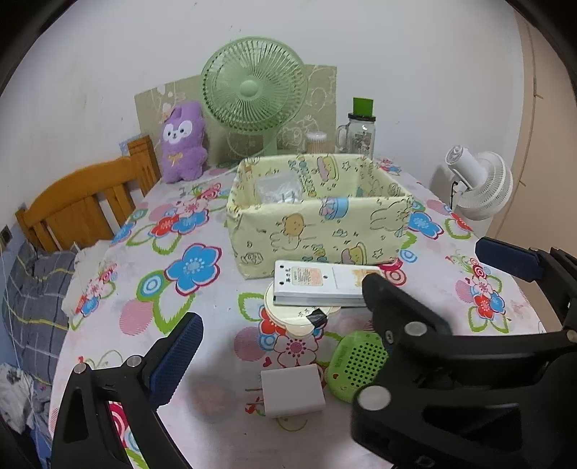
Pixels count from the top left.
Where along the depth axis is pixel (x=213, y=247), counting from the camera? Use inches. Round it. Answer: It's 12 inches away.
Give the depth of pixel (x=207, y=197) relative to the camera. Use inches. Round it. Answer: About 17 inches.
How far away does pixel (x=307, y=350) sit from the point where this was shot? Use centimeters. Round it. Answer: About 19 centimeters.
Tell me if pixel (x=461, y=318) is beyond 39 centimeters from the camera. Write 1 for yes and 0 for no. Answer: 0
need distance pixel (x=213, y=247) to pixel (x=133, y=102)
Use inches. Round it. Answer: Best guess: 22 inches.
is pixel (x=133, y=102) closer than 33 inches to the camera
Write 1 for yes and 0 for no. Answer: 1
